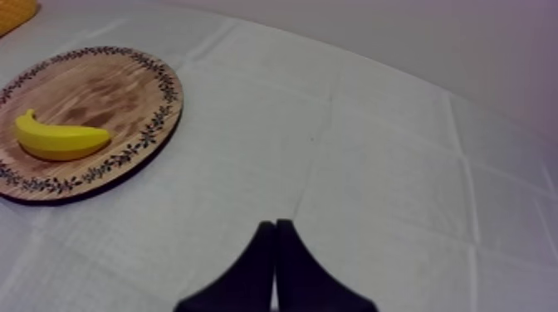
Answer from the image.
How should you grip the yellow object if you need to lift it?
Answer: Close the fingers gently across its middle, and avoid pulling on its stem.
What's the z-distance of the board @ x=91, y=86 from the camera? Answer in centimetres. Round it. Leave out the unit.
Answer: 38
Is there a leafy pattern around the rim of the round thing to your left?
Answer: Yes, a dark one.
What's the range from the camera to the banana @ x=61, y=138? Answer in centimetres. Round it. Leave out the unit.
Answer: 26
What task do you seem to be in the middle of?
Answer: It looks like a pick-and-place task, perhaps moving toy food onto or off a plate, though this one view can't confirm it.
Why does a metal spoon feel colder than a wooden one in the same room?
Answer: Metal conducts heat away from your hand faster than wood does.
